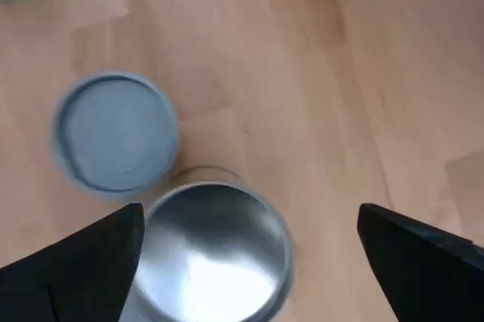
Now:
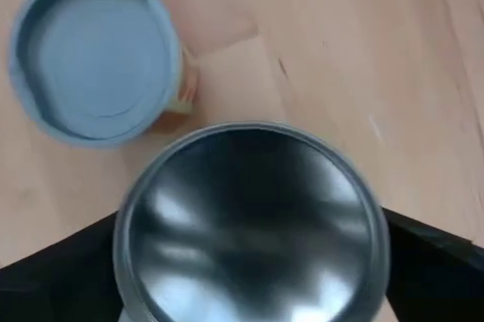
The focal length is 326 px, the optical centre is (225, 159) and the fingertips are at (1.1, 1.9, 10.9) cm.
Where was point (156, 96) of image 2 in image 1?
[161, 159]
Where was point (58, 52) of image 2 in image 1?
[85, 126]
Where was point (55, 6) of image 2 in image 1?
[83, 93]
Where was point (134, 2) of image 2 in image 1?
[145, 93]
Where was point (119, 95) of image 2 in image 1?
[132, 158]
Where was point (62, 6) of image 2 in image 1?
[89, 93]
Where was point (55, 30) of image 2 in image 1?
[82, 110]
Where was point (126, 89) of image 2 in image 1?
[137, 153]
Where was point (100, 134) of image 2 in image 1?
[118, 187]
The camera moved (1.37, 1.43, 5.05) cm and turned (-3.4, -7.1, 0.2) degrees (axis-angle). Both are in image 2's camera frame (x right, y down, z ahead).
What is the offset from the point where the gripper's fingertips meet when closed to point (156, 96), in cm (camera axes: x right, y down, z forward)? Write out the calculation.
In image 1: (161, 159)
Lens distortion: small
With the camera's turn undone = (161, 159) rotated by (3.4, 7.1, -0.2) degrees = (202, 140)
Shift in x = 202 - 156 = 46 px
Pixels from centre = 202 - 225 = -23 px
Depth = (focal length · move right - pixels from centre · move ahead) / shift = (326 · 1.37 - (-23) · 5.05) / 46 = (446.62 - (-116.15)) / 46 = 562.77 / 46 = 12.2 cm
Right of the camera = (x - centre x) · depth / focal length = (156 - 225) · 12.2 / 326 = -2.6 cm
Down from the camera = (y - centre y) · depth / focal length = (96 - 159) · 12.2 / 326 = -2.4 cm
Offset = (right, down, depth) - fingertips = (-2.6, -2.4, 12.2) - (1.1, 1.9, 10.9) = (-3.7, -4.3, 1.3) cm
If I closed now, would that point be between the fingertips? no
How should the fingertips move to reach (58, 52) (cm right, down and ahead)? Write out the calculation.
In image 1: (85, 126)
Lens distortion: small
With the camera's turn undone = (85, 126) rotated by (3.4, 7.1, -0.2) degrees = (130, 109)
Shift in x = 130 - 58 = 72 px
Pixels from centre = 130 - 225 = -95 px
Depth = (focal length · move right - pixels from centre · move ahead) / shift = (326 · 1.37 - (-95) · 5.05) / 72 = (446.62 - (-479.75)) / 72 = 926.37 / 72 = 12.9 cm
Right of the camera = (x - centre x) · depth / focal length = (58 - 225) · 12.9 / 326 = -6.6 cm
Down from the camera = (y - centre y) · depth / focal length = (52 - 159) · 12.9 / 326 = -4.2 cm
Offset = (right, down, depth) - fingertips = (-6.6, -4.2, 12.9) - (1.1, 1.9, 10.9) = (-7.7, -6.1, 2.0) cm
If I closed now, would that point be between the fingertips? no
